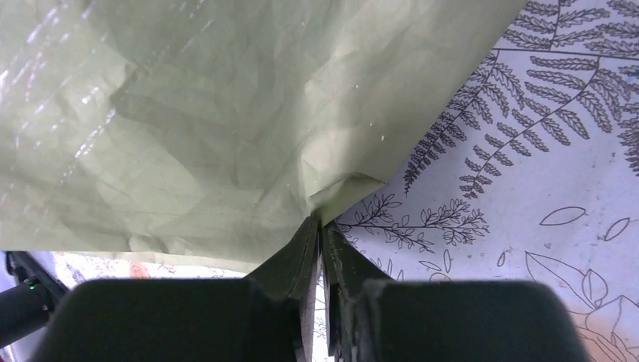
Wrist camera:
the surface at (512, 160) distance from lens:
106 millimetres
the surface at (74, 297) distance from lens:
33 millimetres
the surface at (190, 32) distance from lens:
161 millimetres
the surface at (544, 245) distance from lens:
108 millimetres
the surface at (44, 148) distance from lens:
263 millimetres
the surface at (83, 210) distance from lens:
264 millimetres
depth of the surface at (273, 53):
137 millimetres
